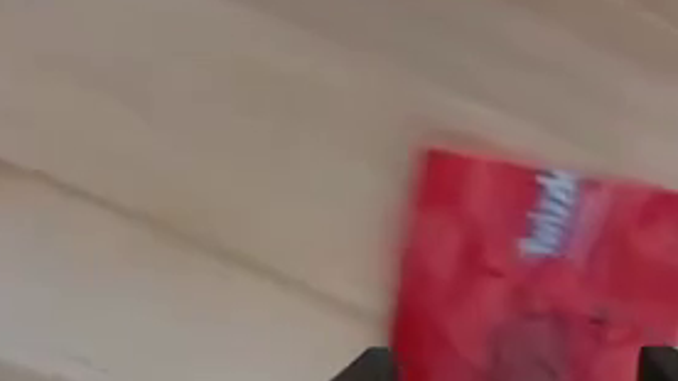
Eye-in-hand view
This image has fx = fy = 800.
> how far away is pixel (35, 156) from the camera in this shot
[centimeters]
15.7 centimeters
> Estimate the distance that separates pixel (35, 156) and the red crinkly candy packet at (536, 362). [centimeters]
10.2 centimeters
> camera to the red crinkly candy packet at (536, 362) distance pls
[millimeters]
156 millimeters
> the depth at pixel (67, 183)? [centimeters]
15.8 centimeters
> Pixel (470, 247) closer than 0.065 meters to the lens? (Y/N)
N
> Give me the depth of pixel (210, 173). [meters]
0.152 meters
